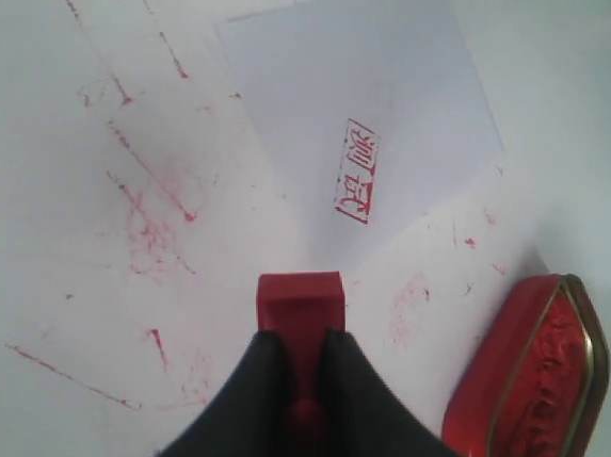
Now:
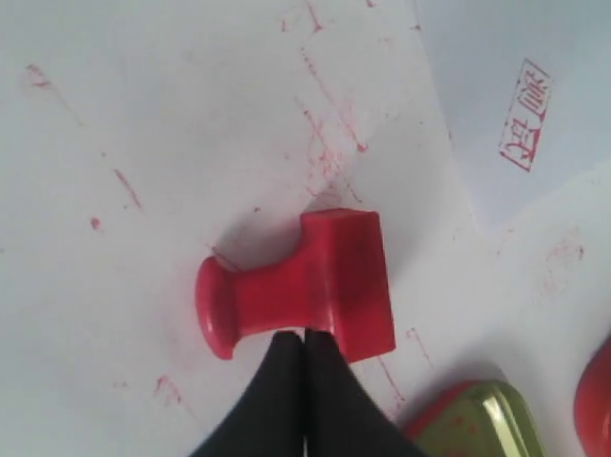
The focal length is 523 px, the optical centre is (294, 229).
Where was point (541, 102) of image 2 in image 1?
[370, 158]
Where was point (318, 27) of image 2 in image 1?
[127, 99]
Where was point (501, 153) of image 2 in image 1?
[337, 209]
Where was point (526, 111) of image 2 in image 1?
[356, 167]
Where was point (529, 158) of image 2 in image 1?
[365, 210]
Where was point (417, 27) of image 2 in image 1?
[237, 95]
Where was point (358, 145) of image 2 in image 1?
[186, 214]
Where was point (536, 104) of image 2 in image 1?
[366, 160]
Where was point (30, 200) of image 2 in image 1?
out of view
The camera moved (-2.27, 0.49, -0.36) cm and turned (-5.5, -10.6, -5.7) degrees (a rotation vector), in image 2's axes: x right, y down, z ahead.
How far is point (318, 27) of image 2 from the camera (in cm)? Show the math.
Same point in image 1: (127, 99)
Lens distortion: small
Without the rotation = (127, 99) rotated by (5.5, 10.6, 5.7) degrees = (241, 39)
Shift in x = 241 - 318 = -77 px
Pixels from centre = 241 - 294 = -53 px
Depth = (focal length * move right - pixels from centre * move ahead) / shift = (523 * (-2.27) - (-53) * (-0.36)) / (-77) = (-1187.21 - 19.08) / (-77) = -1206.29 / (-77) = 15.7 cm
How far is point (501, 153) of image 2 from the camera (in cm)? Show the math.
Same point in image 1: (337, 209)
Lens distortion: small
Without the rotation = (337, 209) rotated by (5.5, 10.6, 5.7) degrees = (442, 166)
Shift in x = 442 - 501 = -59 px
Pixels from centre = 442 - 294 = 148 px
Depth = (focal length * move right - pixels from centre * move ahead) / shift = (523 * (-2.27) - 148 * (-0.36)) / (-59) = (-1187.21 - (-53.28)) / (-59) = -1133.93 / (-59) = 19.2 cm
